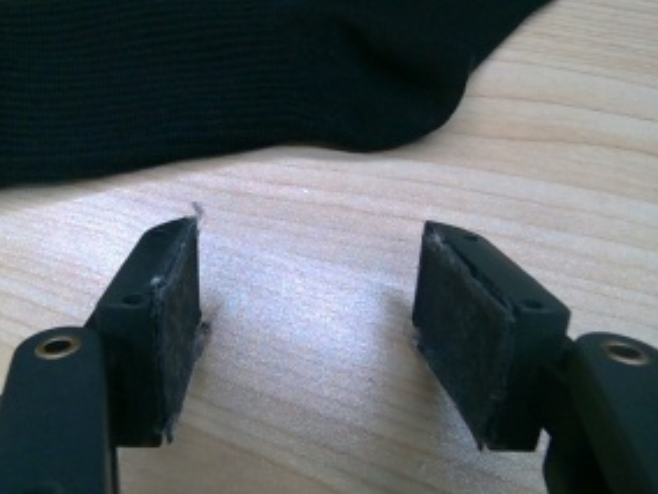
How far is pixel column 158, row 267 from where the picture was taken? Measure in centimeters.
7.3 centimeters.
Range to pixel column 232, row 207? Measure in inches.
4.7 inches.
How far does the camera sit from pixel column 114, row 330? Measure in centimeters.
6.4 centimeters.
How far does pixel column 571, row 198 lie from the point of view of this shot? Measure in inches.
5.2 inches.
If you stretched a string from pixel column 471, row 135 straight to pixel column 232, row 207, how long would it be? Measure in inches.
2.6 inches.
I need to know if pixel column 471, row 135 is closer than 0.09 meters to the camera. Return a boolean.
False
